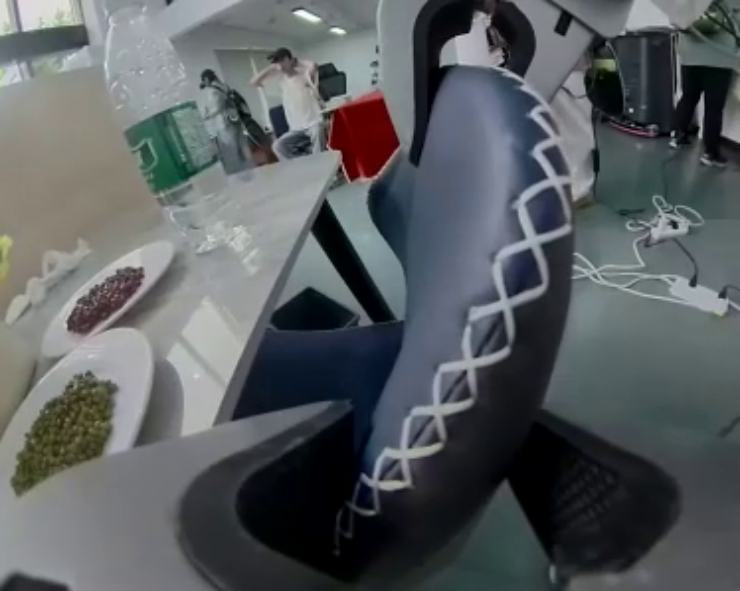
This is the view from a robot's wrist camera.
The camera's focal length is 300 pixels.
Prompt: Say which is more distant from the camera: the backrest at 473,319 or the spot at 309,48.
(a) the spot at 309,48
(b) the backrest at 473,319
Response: a

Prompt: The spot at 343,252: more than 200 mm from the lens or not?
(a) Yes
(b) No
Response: a

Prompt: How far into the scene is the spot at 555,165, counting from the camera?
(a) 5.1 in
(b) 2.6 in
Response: b

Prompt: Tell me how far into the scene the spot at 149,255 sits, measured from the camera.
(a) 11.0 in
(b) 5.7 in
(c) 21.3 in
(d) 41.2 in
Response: a

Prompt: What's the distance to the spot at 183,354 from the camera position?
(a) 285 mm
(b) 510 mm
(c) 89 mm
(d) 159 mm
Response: d

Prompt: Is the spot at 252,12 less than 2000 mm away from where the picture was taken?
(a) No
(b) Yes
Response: a

